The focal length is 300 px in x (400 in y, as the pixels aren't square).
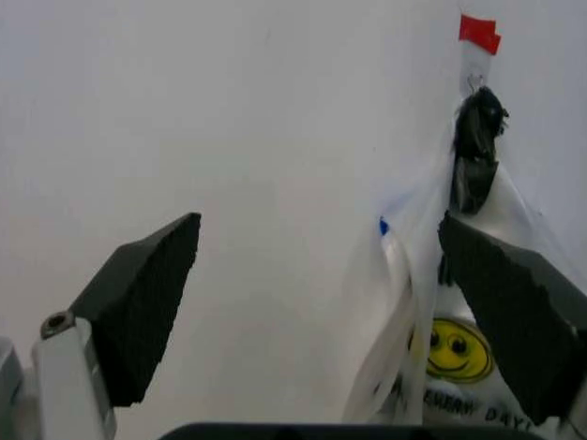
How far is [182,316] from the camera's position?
41.7cm

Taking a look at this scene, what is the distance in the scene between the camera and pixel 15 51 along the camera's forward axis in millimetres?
368

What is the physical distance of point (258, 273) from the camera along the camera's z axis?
41.9cm

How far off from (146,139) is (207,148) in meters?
0.078

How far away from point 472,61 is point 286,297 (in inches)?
13.84

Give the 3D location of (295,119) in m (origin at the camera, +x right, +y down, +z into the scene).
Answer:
(0.003, -0.100, 0.405)

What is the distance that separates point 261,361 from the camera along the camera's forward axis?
43.1 centimetres

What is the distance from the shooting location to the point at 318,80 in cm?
40.2

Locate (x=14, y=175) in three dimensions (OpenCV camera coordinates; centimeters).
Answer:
(-35.3, -4.2, 38.3)

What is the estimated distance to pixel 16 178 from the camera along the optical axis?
15.10 inches

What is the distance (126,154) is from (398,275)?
358mm

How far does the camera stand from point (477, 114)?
0.392 metres

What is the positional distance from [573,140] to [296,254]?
41.5 cm

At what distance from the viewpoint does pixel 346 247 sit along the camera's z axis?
425 millimetres

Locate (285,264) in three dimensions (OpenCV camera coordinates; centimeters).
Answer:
(-1.1, 4.6, 42.1)

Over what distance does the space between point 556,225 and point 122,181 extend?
2.009 ft

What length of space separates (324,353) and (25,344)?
15.97 inches

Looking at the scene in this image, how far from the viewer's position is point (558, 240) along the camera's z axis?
0.448 metres
